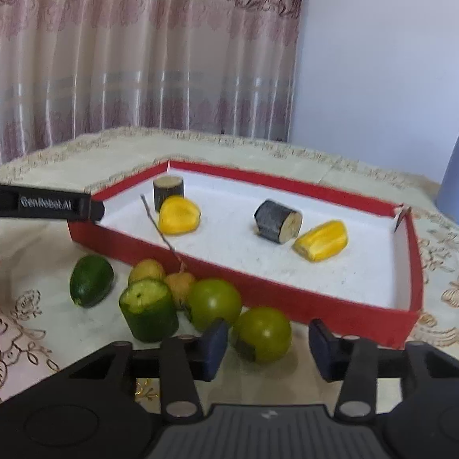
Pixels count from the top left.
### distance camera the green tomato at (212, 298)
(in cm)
17.7 centimetres.

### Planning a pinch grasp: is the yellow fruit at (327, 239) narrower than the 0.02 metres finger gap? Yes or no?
No.

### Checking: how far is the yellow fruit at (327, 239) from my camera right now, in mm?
268 millimetres.

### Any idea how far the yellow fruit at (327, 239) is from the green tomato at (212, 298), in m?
0.133 metres.

